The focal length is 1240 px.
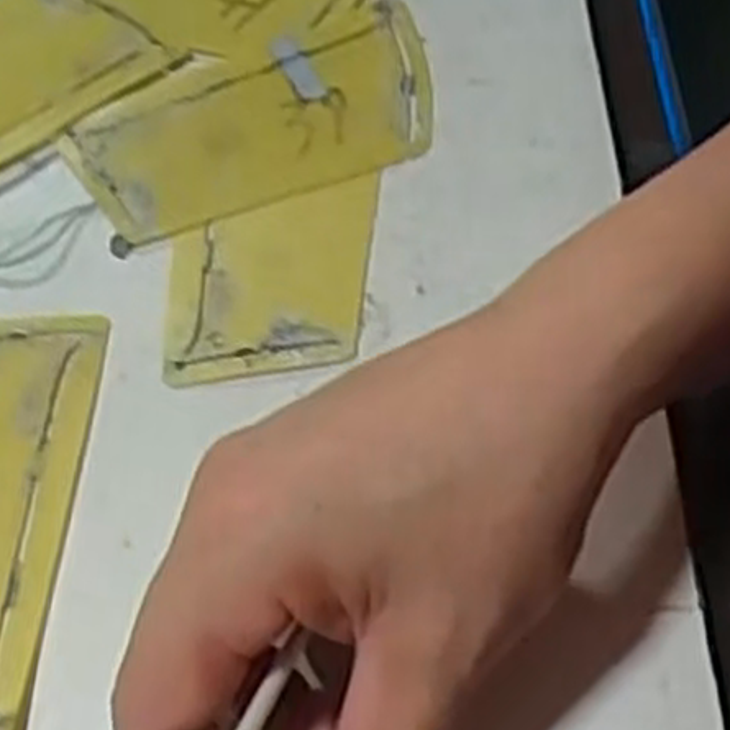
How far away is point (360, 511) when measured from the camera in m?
0.24

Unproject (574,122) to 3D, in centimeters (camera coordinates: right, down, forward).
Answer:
(6.5, -7.6, 38.6)

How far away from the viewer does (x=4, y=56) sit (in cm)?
40.8

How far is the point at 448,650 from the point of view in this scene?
244 mm

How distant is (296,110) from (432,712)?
216 millimetres

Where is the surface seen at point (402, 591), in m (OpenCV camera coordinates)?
(0.007, 0.044, 0.242)

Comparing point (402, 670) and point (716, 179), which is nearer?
point (402, 670)

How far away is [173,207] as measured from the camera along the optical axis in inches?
14.89

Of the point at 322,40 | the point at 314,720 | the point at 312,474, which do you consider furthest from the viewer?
the point at 322,40

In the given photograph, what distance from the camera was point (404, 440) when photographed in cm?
24.2

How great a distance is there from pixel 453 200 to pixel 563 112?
48 millimetres

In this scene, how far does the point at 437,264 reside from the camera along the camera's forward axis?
0.36 m

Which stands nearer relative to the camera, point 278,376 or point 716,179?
point 716,179

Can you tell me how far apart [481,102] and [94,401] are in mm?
153

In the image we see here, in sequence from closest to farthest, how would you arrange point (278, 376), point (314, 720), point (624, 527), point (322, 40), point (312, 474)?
1. point (312, 474)
2. point (314, 720)
3. point (624, 527)
4. point (278, 376)
5. point (322, 40)

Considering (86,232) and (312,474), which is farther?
(86,232)

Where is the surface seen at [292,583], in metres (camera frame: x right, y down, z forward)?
(-0.014, 0.042, 0.239)

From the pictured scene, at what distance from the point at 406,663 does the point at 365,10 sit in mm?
246

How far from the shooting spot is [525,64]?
1.293 feet

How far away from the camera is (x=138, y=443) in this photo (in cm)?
33.8

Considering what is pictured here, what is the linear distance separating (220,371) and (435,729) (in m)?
0.13

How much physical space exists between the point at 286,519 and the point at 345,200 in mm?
159

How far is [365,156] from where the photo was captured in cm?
38.5
